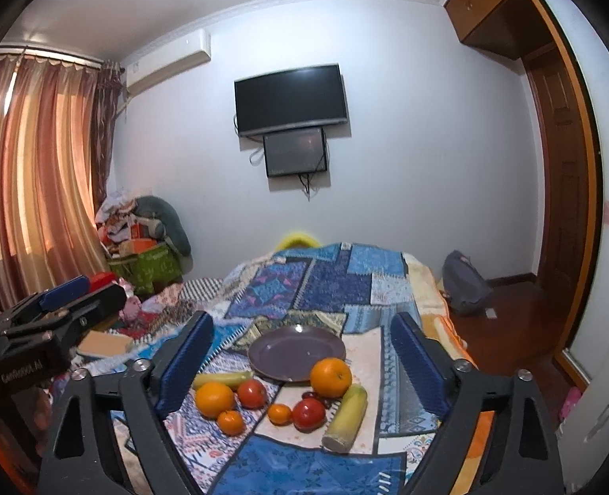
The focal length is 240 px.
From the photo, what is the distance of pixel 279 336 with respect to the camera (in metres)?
0.53

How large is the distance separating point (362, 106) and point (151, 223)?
172.1 centimetres

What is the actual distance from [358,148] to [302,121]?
0.40 metres

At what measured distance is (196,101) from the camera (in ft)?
4.97

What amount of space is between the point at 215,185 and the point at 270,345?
1.47 metres

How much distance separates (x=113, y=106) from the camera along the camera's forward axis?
1.48 m

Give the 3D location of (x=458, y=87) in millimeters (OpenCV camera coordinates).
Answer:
(1157, -1196, 1263)

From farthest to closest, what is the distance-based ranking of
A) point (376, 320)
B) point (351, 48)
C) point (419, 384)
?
point (351, 48)
point (376, 320)
point (419, 384)

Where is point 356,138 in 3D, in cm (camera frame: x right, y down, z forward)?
(34.3, -71.8, 148.4)

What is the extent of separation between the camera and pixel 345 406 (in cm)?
28.5

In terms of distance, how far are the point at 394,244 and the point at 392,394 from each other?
56.66 inches

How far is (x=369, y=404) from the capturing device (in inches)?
12.07

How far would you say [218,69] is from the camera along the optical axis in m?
1.43

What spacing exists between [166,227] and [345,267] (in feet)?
4.73

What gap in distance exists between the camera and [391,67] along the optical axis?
1.31 m

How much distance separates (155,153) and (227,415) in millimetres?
2052

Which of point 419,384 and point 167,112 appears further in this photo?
point 167,112

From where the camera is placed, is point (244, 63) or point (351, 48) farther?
point (244, 63)

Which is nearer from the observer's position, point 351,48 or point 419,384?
point 419,384

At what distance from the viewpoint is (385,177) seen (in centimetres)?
152.9

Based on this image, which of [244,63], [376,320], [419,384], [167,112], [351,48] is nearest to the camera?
[419,384]

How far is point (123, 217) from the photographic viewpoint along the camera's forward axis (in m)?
1.58

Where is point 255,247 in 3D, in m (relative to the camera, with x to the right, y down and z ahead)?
(-0.351, -0.002, 1.755)
